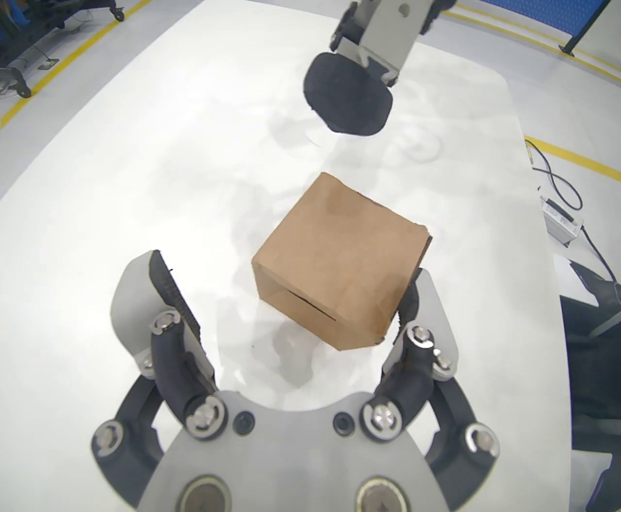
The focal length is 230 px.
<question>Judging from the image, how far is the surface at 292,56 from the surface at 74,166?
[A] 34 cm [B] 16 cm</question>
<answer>[A] 34 cm</answer>
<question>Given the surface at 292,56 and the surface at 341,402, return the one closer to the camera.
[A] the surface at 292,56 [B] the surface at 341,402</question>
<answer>[B] the surface at 341,402</answer>
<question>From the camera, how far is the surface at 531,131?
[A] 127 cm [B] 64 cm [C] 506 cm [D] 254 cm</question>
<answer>[A] 127 cm</answer>
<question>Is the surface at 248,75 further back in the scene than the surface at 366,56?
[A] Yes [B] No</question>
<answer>[A] Yes</answer>
